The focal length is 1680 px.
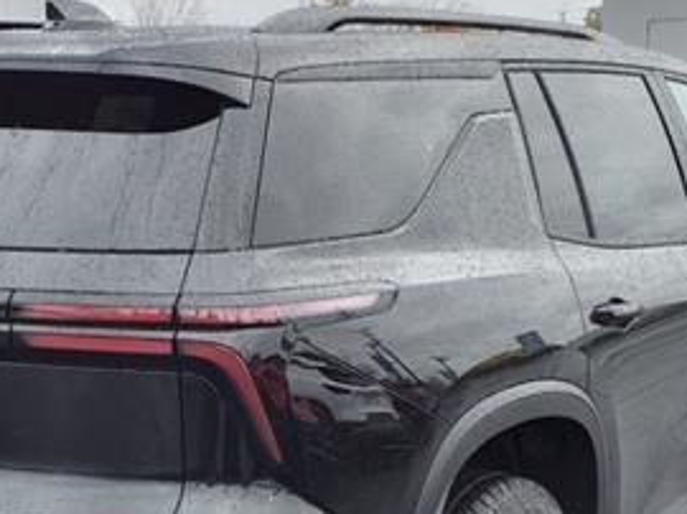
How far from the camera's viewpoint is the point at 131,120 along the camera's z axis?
3.45 meters

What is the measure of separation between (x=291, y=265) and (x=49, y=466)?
24.6 inches

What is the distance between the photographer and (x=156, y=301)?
3.20 meters

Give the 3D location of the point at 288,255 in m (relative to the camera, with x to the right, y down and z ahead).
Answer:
(-0.11, 0.00, 3.38)

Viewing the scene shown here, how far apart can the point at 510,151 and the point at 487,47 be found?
32 cm

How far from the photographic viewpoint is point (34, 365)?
129 inches

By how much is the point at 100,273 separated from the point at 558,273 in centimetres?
133

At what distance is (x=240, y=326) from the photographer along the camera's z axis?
321 centimetres

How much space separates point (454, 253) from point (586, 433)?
668 mm

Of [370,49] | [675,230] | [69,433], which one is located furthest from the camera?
[675,230]

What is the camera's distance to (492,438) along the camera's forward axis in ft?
12.6

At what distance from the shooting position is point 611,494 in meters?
4.29

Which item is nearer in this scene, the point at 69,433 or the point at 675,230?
the point at 69,433

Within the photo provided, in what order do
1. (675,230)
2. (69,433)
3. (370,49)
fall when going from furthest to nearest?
1. (675,230)
2. (370,49)
3. (69,433)

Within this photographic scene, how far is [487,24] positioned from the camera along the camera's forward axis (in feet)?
14.8

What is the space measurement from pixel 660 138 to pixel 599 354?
0.97 meters

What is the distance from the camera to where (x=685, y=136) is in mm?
5075

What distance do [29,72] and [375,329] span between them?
2.97ft

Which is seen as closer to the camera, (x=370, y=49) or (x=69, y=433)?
(x=69, y=433)

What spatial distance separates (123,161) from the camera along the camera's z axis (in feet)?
11.2

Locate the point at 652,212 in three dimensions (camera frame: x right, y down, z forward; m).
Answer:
(0.86, -0.12, 4.74)

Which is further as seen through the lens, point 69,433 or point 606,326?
point 606,326

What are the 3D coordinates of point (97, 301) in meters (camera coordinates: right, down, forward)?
(-0.47, 0.09, 3.22)
